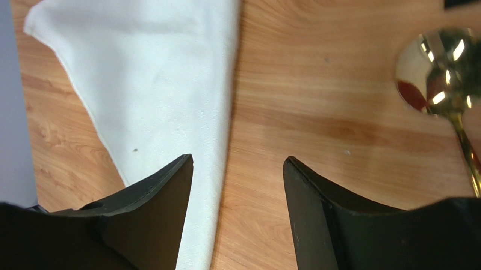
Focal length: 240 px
<question>Tell me whether the spoon is left or right of the end effector.
(A) right
(B) left</question>
<answer>(A)</answer>
<question>Estimate how much forward motion is left before the fingertips come level with the spoon.</question>
<answer>3.0 cm</answer>
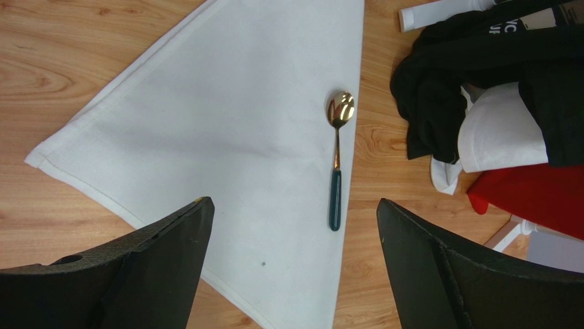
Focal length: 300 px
<question>Tell me whether the cloth near (205, 124) is left or right of the end effector.
(A) left
(B) right</question>
<answer>(A)</answer>
<question>Estimate how much forward motion is left before the fingertips come level with the cloth near (205, 124).
(A) 29.3 cm
(B) 15.1 cm</question>
<answer>(B)</answer>
